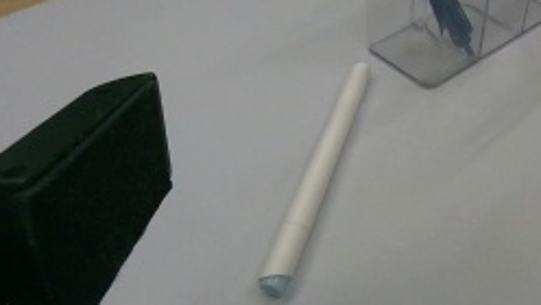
- the spot at pixel column 334, row 247 depth: 21.2 centimetres
- sensor-to-spot at pixel column 223, row 75 distance: 31.5 centimetres
- the white pen at column 319, row 171 camera distance: 22.9 centimetres
- Euclidean the spot at pixel column 363, row 35–the white pen at column 319, row 171: 13.2 centimetres
